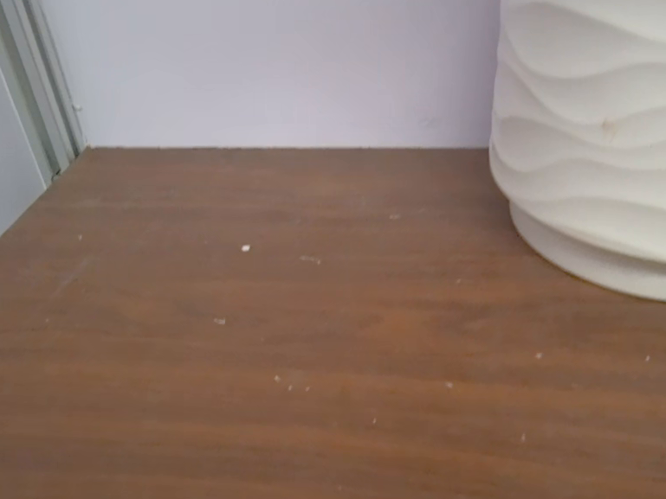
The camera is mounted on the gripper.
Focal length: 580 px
Which is closest to the camera between the spot at 304,255 and the spot at 432,38?

The spot at 304,255

How far away from the viewer does the spot at 197,443 sit?

243 millimeters

Please tell me the depth of the spot at 270,444 as seen from the camera.

241 millimeters

Looking at this photo, would you say the spot at 395,214 is nearer to the camera than the spot at 271,458? Reply YES or NO.

NO

From this vantage point, how far off is the spot at 51,263?

381 millimeters

